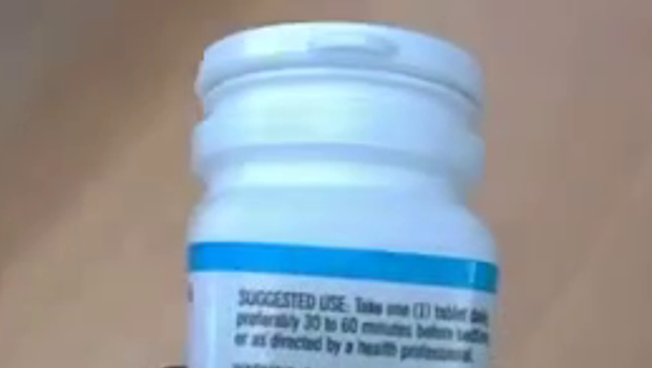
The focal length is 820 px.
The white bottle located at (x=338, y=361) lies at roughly 3.3 inches from the camera.
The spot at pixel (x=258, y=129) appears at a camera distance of 3.7 inches.
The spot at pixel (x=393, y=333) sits 3.3 inches from the camera.
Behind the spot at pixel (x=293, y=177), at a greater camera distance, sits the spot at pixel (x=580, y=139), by 7.2 inches.
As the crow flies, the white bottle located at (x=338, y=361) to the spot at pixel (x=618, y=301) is 7.4 inches.
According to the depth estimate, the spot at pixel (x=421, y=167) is 3.7 inches from the camera.
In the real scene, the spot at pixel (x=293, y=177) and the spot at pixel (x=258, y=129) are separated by 0.3 inches, point to point.
